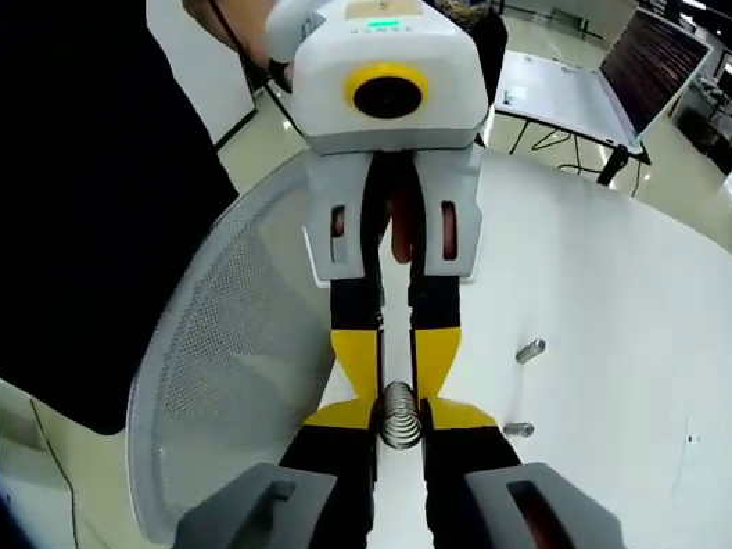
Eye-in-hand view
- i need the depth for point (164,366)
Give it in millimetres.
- Roughly 206 millimetres
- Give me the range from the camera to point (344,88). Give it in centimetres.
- Roughly 8.1 centimetres
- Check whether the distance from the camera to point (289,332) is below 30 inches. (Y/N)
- Y
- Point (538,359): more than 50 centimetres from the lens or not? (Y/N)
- N
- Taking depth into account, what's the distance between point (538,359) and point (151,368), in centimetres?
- Roughly 41.2 centimetres
